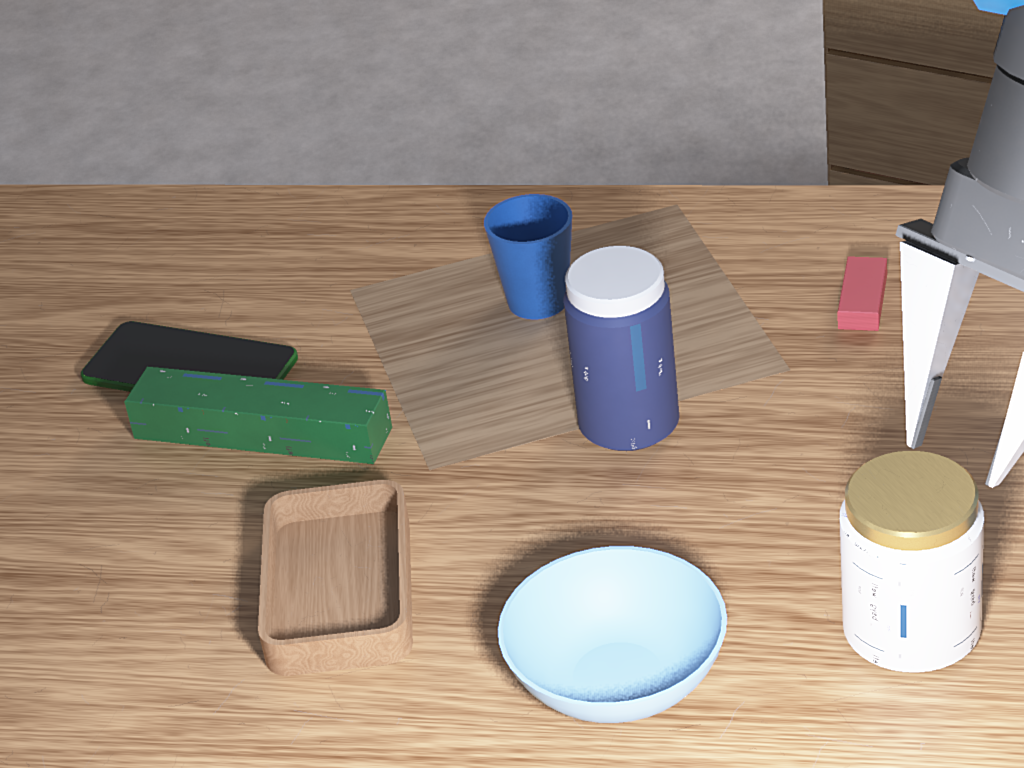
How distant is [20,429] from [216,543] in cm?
22.2

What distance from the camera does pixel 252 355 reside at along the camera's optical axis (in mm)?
1777

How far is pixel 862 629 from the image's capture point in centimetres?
144.2

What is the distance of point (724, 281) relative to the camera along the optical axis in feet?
5.904

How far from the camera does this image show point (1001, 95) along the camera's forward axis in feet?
3.371

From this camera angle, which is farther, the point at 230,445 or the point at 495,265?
the point at 495,265

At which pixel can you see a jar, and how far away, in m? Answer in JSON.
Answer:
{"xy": [912, 561], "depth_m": 1.387}

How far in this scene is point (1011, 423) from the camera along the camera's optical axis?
108.1 centimetres

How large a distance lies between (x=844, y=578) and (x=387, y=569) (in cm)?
32.0

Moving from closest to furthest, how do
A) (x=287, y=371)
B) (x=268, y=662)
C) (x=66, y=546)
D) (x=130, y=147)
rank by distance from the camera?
1. (x=268, y=662)
2. (x=66, y=546)
3. (x=287, y=371)
4. (x=130, y=147)

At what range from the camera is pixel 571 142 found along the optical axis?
3375 millimetres

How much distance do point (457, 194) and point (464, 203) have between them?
1.6 centimetres

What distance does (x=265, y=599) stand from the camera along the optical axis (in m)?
1.527

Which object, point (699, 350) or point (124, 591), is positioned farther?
point (699, 350)

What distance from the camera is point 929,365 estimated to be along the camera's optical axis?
1102 millimetres

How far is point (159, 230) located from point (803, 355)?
0.571 meters

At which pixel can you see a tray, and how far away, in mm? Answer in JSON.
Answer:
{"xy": [335, 578], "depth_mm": 1573}

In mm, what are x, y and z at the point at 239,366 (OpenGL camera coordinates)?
(-208, 13, -1768)

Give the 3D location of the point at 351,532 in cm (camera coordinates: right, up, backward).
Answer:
(-11.1, -10.3, -160.9)
